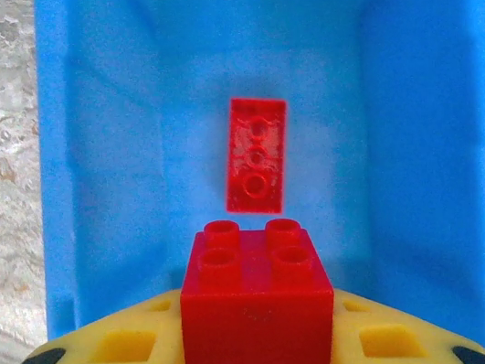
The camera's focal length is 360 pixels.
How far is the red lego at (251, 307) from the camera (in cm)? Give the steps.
Real size ≈ 2.9 cm
Endpoints: (181, 307), (332, 307)
Apparent size = 332 − 181 = 151 px
Depth = focal length × real size / apparent size = 360 × 2.9 / 151 = 6.9 cm
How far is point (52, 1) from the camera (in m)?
0.11
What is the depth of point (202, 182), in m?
0.22
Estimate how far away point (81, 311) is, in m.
0.11
